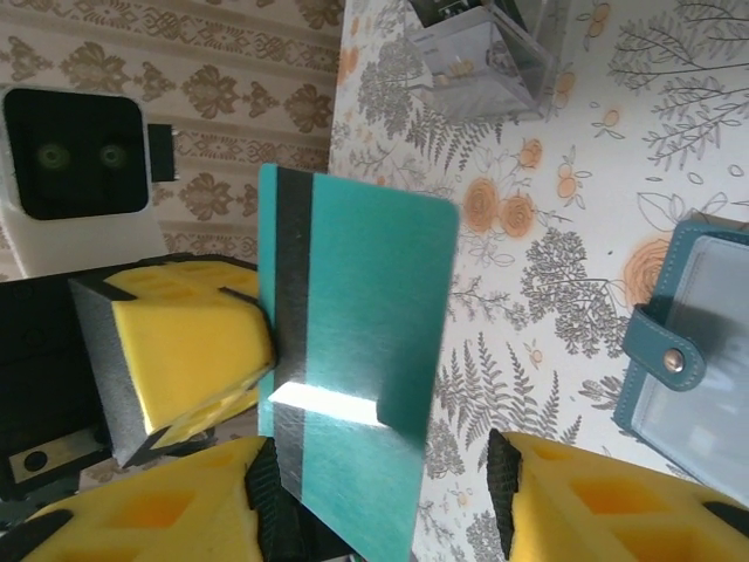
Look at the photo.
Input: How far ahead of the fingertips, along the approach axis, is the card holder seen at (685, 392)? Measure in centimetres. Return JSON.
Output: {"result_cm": 8.4}
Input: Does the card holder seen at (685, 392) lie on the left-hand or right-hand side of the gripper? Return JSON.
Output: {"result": "right"}
